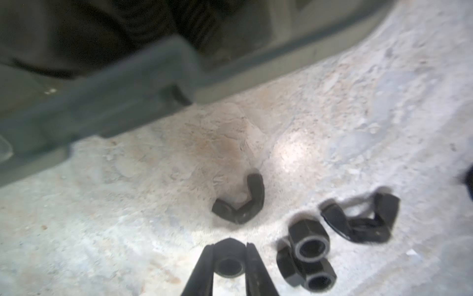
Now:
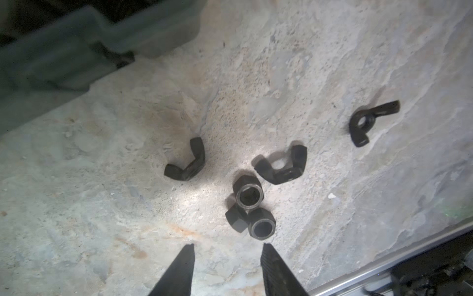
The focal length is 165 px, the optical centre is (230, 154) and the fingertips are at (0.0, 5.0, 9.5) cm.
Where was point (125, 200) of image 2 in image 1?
[164, 229]
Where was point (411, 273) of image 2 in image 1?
out of view
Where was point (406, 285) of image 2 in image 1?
out of view
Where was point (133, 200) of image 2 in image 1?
[172, 230]
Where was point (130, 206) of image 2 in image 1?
[169, 235]
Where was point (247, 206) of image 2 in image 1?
[306, 258]
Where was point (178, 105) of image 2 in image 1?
[239, 134]
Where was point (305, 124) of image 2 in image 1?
[402, 168]
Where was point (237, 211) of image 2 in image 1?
[293, 261]
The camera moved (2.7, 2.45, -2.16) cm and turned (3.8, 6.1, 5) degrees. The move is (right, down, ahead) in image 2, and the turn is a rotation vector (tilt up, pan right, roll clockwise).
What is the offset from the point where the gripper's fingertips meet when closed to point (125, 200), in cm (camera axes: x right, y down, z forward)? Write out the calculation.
In image 1: (164, 229)
Lens distortion: small
With the camera's turn undone = (164, 229) rotated by (-3.8, -6.1, -5) degrees = (148, 254)
Parallax in y = 254 − 200 = 54 px
Pixels from centre = 254 − 154 = 100 px
Depth = (focal length × move down − pixels from centre × move ahead) ÷ parallax = (165 × 2.45 − 100 × (-2.16)) ÷ 54 = (404.25 − (-216)) ÷ 54 = 620.25 ÷ 54 = 11.5 cm
Right of the camera ≈ -7.3 cm
Down from the camera ≈ 2.9 cm
Offset = (right, down, depth) − fingertips = (-7.3, 2.9, 11.5) − (0.0, 5.0, 9.5) = (-7.3, -2.1, 2.0) cm
If I closed now, would that point be between the fingertips? no
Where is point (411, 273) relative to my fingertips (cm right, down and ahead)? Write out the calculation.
In image 1: out of view, so can't triangulate
Depth ≈ 17.5 cm
Right of the camera ≈ 19.4 cm
Down from the camera ≈ 11.8 cm
Offset = (right, down, depth) − fingertips = (19.4, 11.8, 17.5) − (0.0, 5.0, 9.5) = (19.4, 6.8, 8.0) cm
If I closed now, would that point be between the fingertips? no
